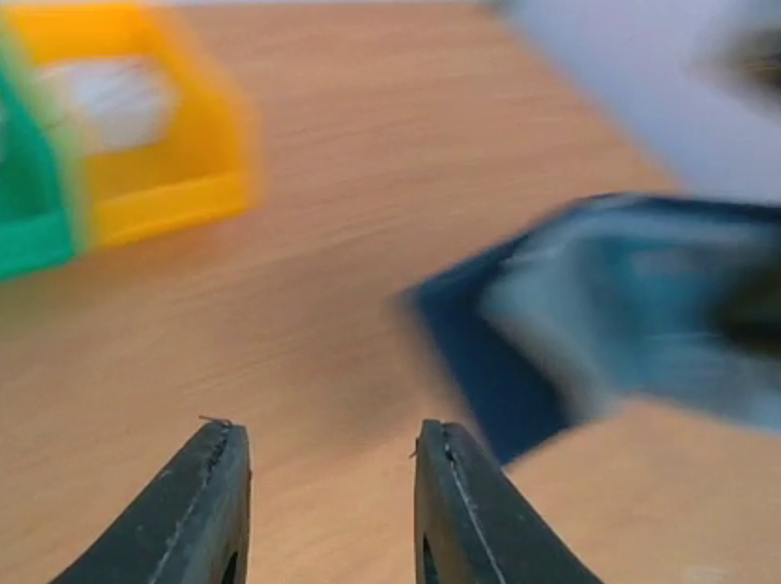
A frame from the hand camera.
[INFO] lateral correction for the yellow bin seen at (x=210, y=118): Left
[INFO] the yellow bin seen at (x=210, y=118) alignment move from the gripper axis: Left by 84 millimeters, then down by 89 millimeters
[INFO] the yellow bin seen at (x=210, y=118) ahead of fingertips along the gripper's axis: 387 millimeters
